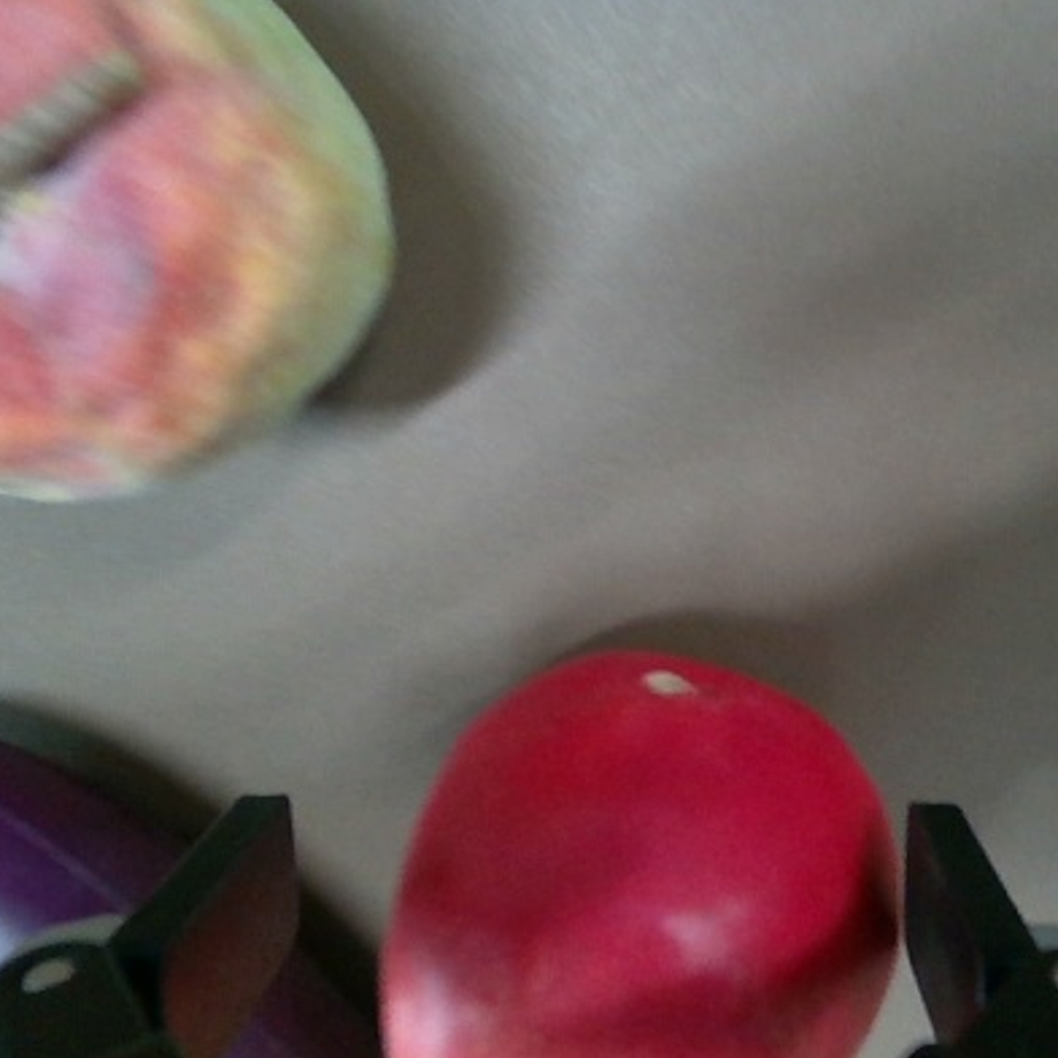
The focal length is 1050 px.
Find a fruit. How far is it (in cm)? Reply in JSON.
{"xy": [646, 897], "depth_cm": 12.4}
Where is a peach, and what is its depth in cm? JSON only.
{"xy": [98, 211], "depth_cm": 11.8}
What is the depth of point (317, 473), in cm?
18.3
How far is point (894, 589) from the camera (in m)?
0.175
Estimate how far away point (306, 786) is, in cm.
19.7
